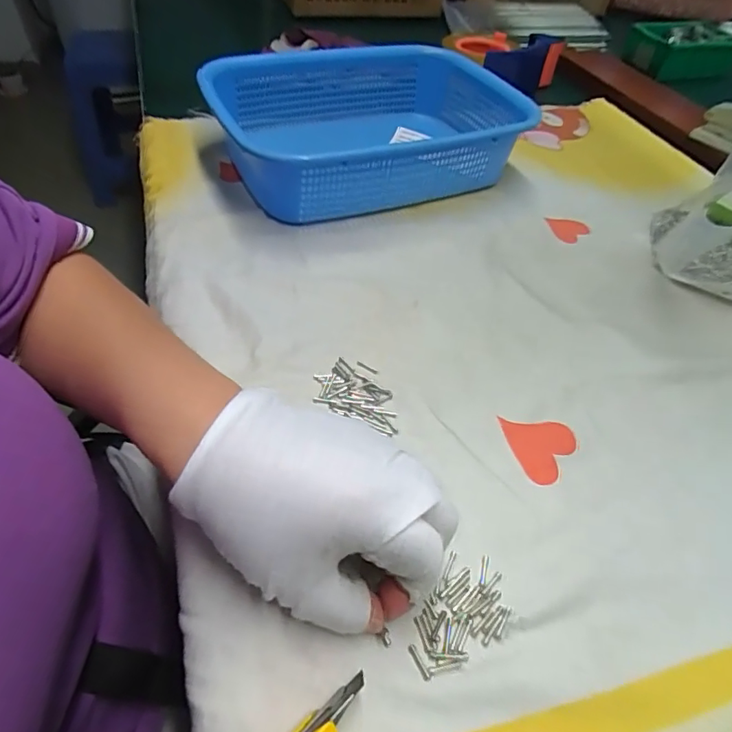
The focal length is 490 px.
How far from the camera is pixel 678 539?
27.3cm

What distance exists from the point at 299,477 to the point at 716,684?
210 mm

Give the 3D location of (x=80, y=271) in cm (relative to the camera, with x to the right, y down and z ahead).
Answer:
(-16.8, -5.6, 28.6)

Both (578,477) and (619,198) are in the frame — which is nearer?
(578,477)

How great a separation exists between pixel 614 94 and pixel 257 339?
625 mm

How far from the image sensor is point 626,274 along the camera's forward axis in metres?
0.421

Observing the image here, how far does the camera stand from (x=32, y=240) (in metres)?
0.257

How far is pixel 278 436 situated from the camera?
0.208 m

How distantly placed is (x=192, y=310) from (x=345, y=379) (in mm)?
121

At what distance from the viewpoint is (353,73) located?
20.96 inches

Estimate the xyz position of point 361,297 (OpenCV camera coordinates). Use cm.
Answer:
(-0.4, -5.3, 36.9)

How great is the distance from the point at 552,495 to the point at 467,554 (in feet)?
0.214

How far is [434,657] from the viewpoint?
0.226m

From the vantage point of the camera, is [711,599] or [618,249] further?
[618,249]

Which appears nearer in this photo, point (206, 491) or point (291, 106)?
point (206, 491)

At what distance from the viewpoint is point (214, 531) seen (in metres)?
0.202

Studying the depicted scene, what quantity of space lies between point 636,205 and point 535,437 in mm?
336

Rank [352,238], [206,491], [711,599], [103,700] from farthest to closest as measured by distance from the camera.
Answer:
1. [352,238]
2. [103,700]
3. [711,599]
4. [206,491]

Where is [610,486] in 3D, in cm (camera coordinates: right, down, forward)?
(14.1, 6.9, 29.0)

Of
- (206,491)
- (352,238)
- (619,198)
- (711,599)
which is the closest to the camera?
(206,491)

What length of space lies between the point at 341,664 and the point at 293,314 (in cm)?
21.4

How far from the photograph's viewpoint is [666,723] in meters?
0.218

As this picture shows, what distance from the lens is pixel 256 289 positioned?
35.9 centimetres
